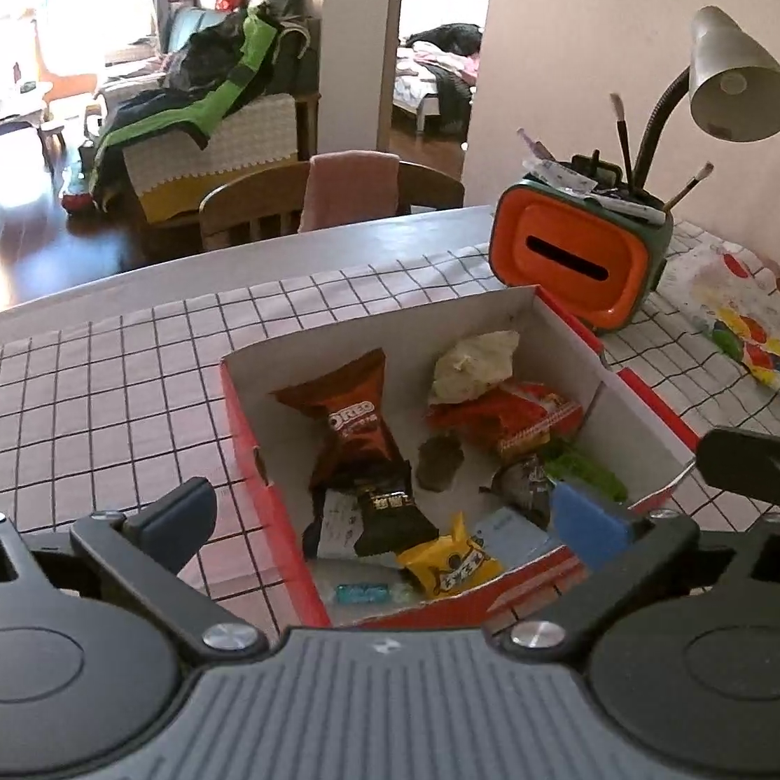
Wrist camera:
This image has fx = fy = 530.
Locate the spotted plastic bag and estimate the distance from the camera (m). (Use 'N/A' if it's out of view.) 741,318, 0.612 m
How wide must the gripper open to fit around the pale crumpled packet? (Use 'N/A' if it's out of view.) 0.070 m.
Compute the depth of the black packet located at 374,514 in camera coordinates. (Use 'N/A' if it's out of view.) 0.333 m.
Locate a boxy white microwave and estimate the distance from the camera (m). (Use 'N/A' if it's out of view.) N/A
